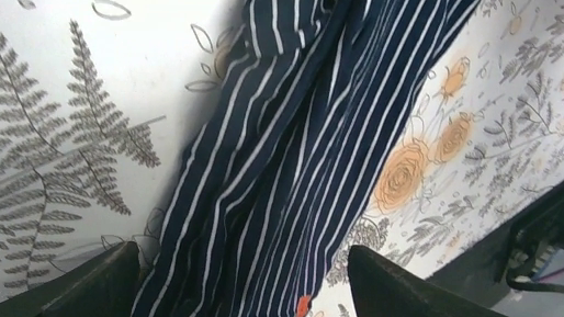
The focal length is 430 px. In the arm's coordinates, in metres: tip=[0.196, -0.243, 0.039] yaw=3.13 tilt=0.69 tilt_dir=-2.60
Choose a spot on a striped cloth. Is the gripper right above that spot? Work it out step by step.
Striped cloth: pixel (350, 15)
Spot straight below the gripper: (241, 253)
Offset right in the image ≈ 0.038 m
Offset up in the image ≈ 0.074 m
Image right, in the arm's axes = (cos(yaw), sin(yaw)) = (cos(3.13), sin(3.13)) = (-1.000, 0.012)
Image up, in the arm's axes = (-sin(yaw), cos(yaw)) = (-0.012, -1.000)
Move = offset right × image right + offset up × image up = 0.038 × (-1.000, 0.012) + 0.074 × (-0.012, -1.000) = (-0.039, -0.074) m
New position = tip + move = (0.196, -0.243) + (-0.039, -0.074) = (0.157, -0.317) m
Distance to move = √((-0.039)² + (-0.074)²) = 0.084 m
Lined up (within 0.02 m)? 0.084 ≥ 0.02, so no
